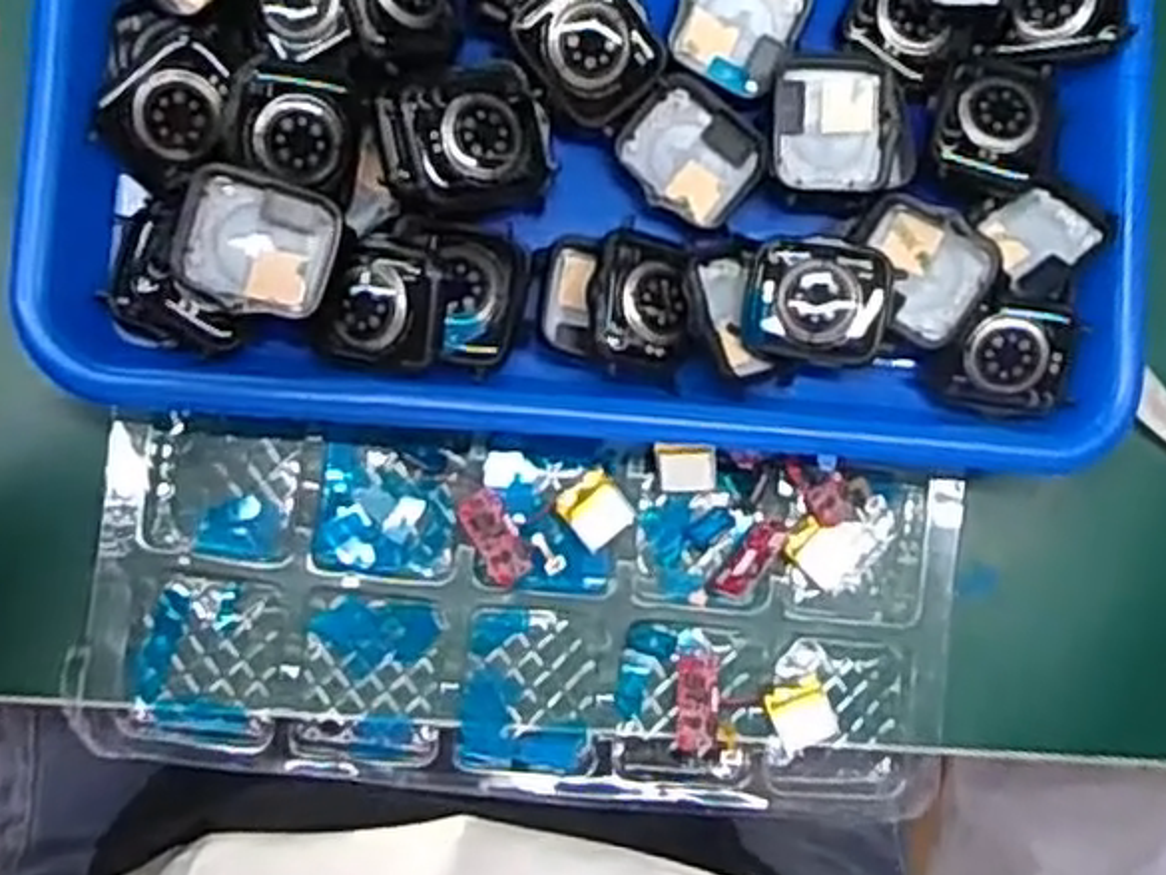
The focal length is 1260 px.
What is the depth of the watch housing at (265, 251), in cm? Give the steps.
Edges: (176, 222), (332, 269)
Real size ≈ 4.5 cm
Apparent size = sqrt((332 - 176)^2 + (269 - 222)^2) = 163 px
Depth = focal length * real size / apparent size = 1260 * 4.5 / 163 = 34.8 cm
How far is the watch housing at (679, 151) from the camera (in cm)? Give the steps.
Edges: (634, 111), (742, 201)
Real size ≈ 4.3 cm
Apparent size = sqrt((742 - 634)^2 + (201 - 111)^2) = 141 px
Depth = focal length * real size / apparent size = 1260 * 4.3 / 141 = 38.4 cm
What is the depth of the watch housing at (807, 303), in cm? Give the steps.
Edges: (742, 303), (891, 302)
Real size ≈ 4.5 cm
Apparent size = sqrt((891 - 742)^2 + (303 - 302)^2) = 149 px
Depth = focal length * real size / apparent size = 1260 * 4.5 / 149 = 38.1 cm
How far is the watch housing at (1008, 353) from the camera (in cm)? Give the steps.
Edges: (948, 362), (1071, 362)
Real size ≈ 3.7 cm
Apparent size = 1071 - 948 = 123 px
Depth = focal length * real size / apparent size = 1260 * 3.7 / 123 = 37.9 cm
